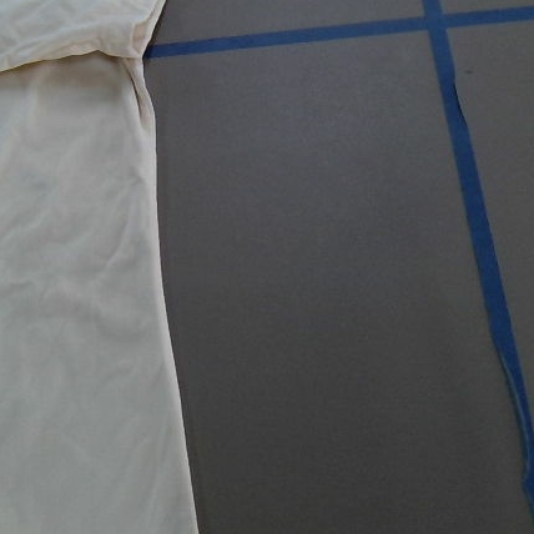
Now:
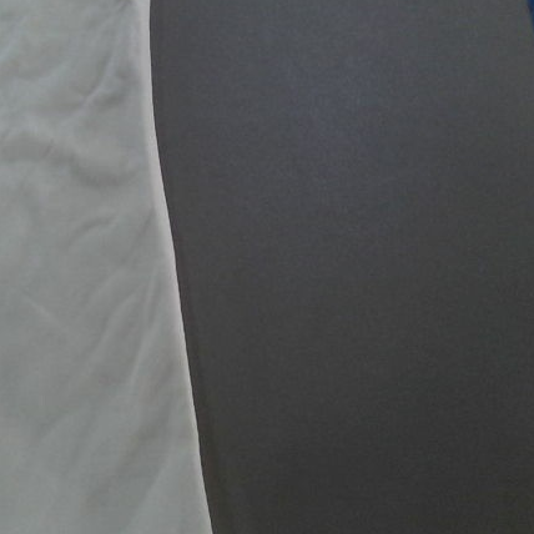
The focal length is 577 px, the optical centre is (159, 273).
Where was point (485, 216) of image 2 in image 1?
[425, 373]
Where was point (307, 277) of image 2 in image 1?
[285, 423]
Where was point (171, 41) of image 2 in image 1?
[175, 212]
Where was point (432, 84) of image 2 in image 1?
[384, 256]
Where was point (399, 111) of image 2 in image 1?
[358, 280]
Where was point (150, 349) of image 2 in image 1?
[163, 483]
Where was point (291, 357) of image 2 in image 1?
[273, 490]
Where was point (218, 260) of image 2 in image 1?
[216, 406]
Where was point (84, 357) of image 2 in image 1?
[111, 488]
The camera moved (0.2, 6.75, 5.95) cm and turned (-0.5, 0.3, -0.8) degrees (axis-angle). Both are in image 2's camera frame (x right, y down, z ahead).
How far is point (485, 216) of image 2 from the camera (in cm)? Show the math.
Same point in image 1: (425, 373)
Lens distortion: small
With the camera's turn undone = (425, 373) rotated by (0.5, -0.3, 0.8) degrees = (420, 371)
Disparity in y = 371 - 216 = 155 px
Pixels from centre = 371 - 273 = 98 px
Depth = (focal length * move down - pixels from centre * move ahead) / disparity = (577 * 6.75 - 98 * 5.95) / 155 = (3894.75 - 583.1) / 155 = 3311.65 / 155 = 21.4 cm
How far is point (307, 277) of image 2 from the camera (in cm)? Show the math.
Same point in image 1: (285, 423)
Lens distortion: small
With the camera's turn undone = (285, 423) rotated by (0.5, -0.3, 0.8) degrees = (279, 419)
Disparity in y = 419 - 277 = 142 px
Pixels from centre = 419 - 273 = 146 px
Depth = (focal length * move down - pixels from centre * move ahead) / disparity = (577 * 6.75 - 146 * 5.95) / 142 = (3894.75 - 868.7) / 142 = 3026.05 / 142 = 21.3 cm
